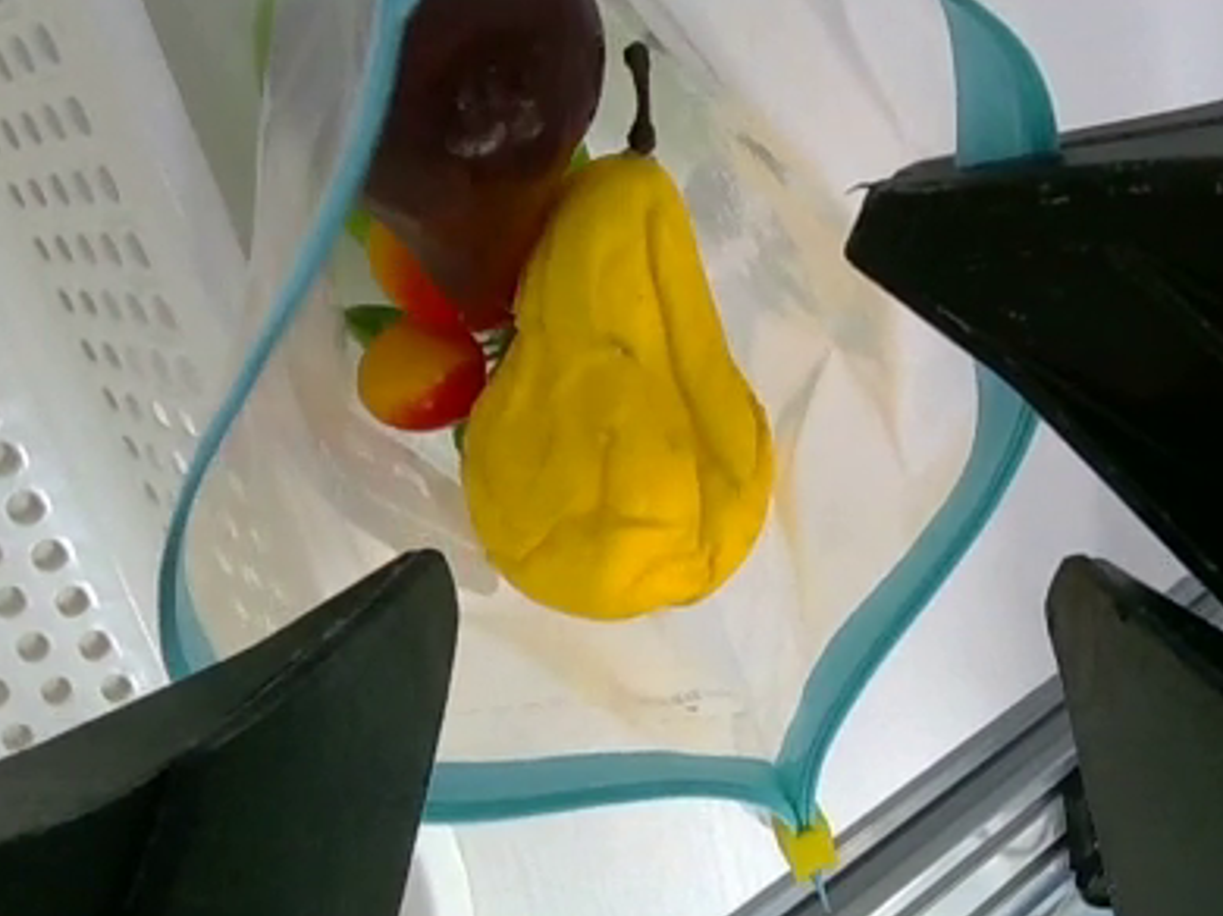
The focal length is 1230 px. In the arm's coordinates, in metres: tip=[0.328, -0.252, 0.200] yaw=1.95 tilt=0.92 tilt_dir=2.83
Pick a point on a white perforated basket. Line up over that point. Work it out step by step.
White perforated basket: at (1, 239)
Where the gripper would land: (377, 421)
Error right in the image ≈ -0.052 m
Error up in the image ≈ 0.034 m
Image right, in the arm's axes = (cos(yaw), sin(yaw)) = (cos(1.95), sin(1.95)) = (-0.370, 0.929)
Image up, in the arm's axes = (-sin(yaw), cos(yaw)) = (-0.929, -0.370)
Move = error right × image right + error up × image up = -0.052 × (-0.370, 0.929) + 0.034 × (-0.929, -0.370) = (-0.012, -0.061) m
Target = tip + move = (0.328, -0.252) + (-0.012, -0.061) = (0.316, -0.313) m
Distance to move = √((-0.012)² + (-0.061)²) = 0.062 m
Lined up before moving (within 0.02 m)? 0.062 ≥ 0.02, so no
